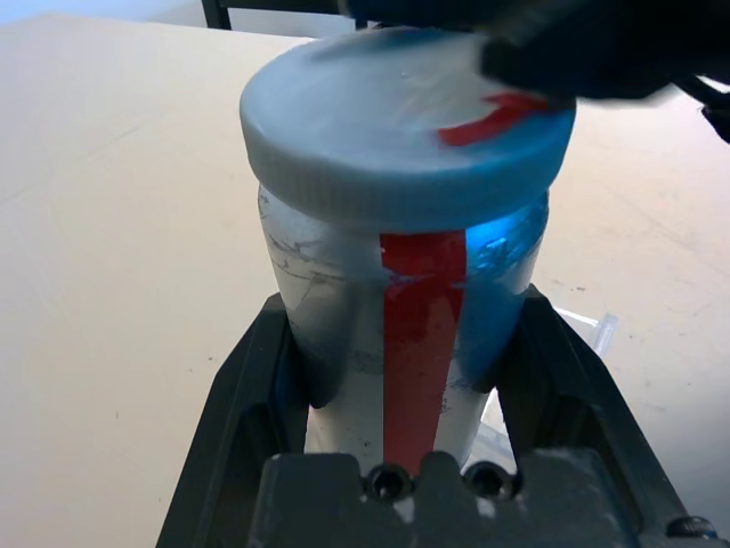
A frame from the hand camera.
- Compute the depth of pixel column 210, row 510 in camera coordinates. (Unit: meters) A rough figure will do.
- The camera is 0.06 m from pixel column 210, row 510.
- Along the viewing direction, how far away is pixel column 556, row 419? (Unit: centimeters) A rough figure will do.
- Approximately 8 cm.
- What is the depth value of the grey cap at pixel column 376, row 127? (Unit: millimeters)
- Estimated at 61 mm.
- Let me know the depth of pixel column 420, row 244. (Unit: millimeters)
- 63 mm or so.
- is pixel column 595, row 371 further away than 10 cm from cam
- nope
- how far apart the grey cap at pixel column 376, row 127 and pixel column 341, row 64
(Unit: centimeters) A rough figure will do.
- My estimate is 2 cm.
